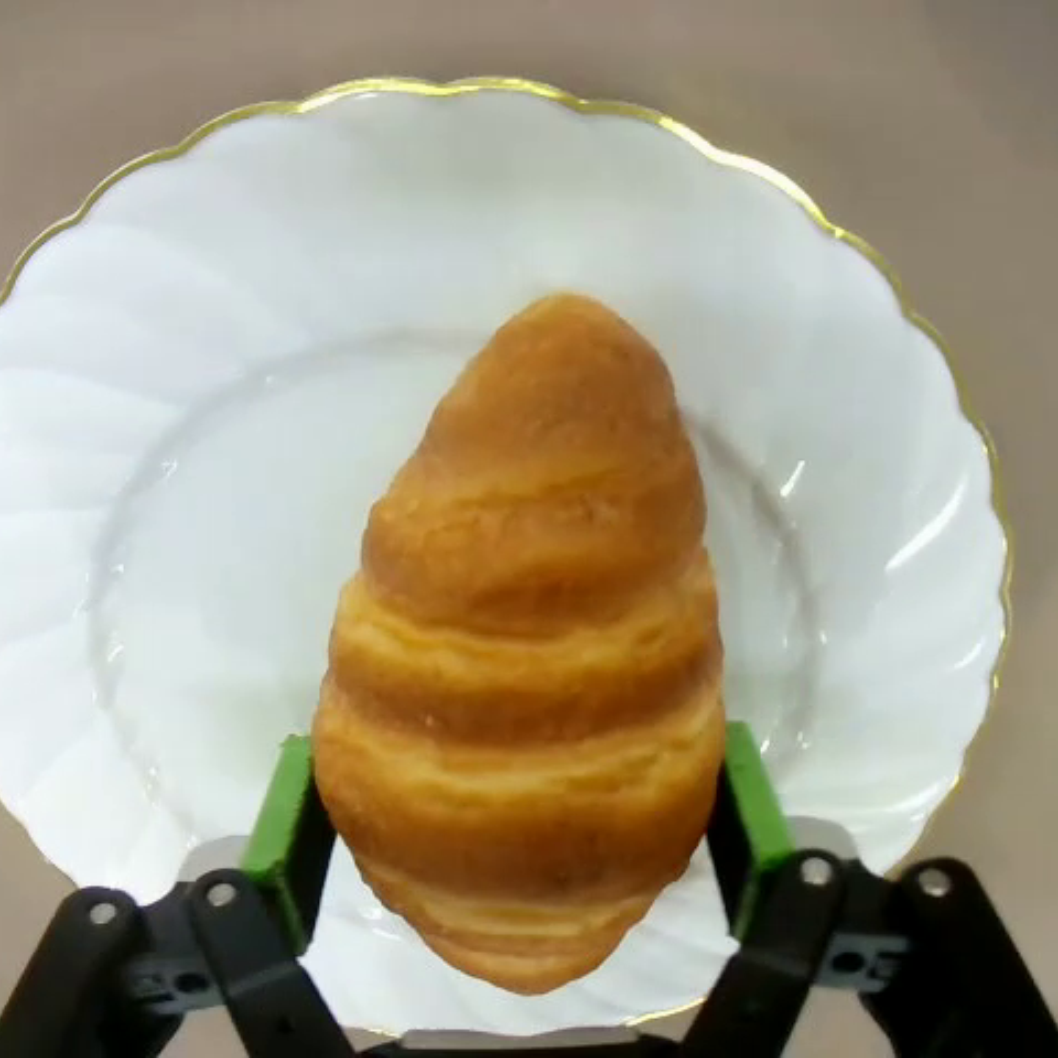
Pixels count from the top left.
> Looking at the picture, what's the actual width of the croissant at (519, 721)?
6.0 cm.
